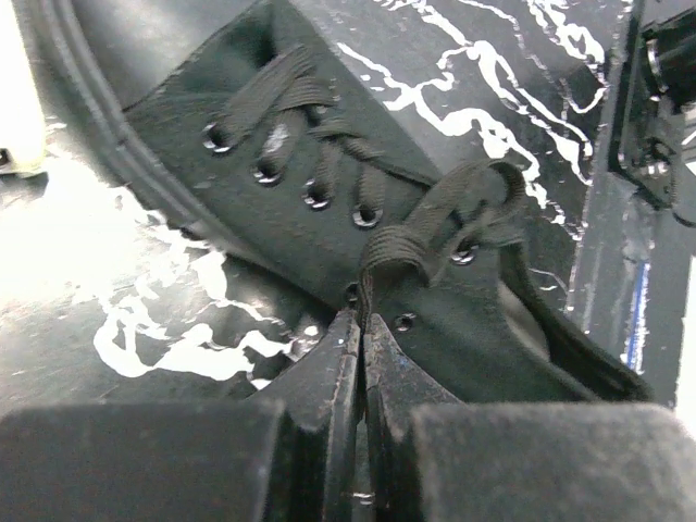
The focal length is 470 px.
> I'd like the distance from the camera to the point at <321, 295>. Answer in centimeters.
15.8 cm
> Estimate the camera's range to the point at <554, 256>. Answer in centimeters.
26.2 cm
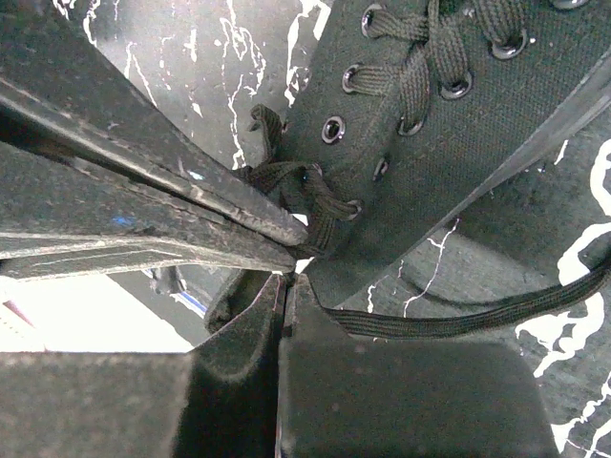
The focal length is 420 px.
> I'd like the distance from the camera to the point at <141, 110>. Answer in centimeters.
7.7 cm
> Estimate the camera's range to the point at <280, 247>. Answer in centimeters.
10.7 cm
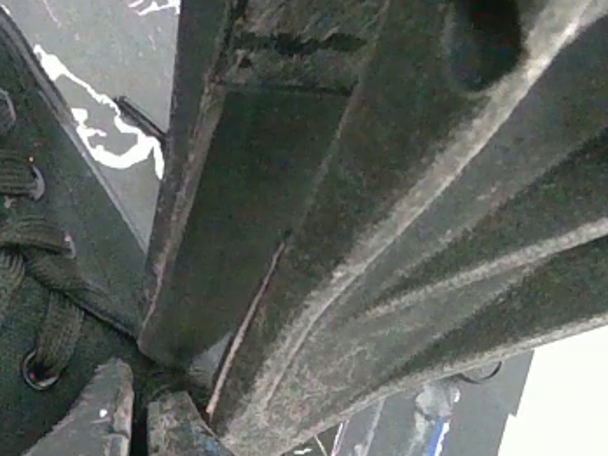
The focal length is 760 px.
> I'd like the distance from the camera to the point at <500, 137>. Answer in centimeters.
9.1 cm
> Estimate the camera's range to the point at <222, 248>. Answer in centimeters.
11.8 cm
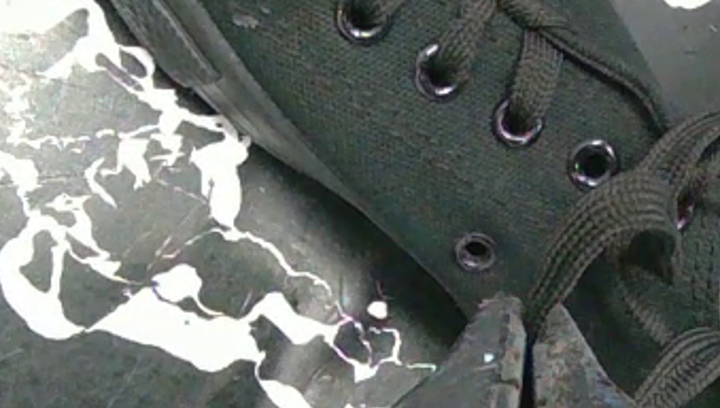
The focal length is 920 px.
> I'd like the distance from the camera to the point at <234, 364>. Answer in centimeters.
19.3 cm
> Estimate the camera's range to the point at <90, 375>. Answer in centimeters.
18.2 cm
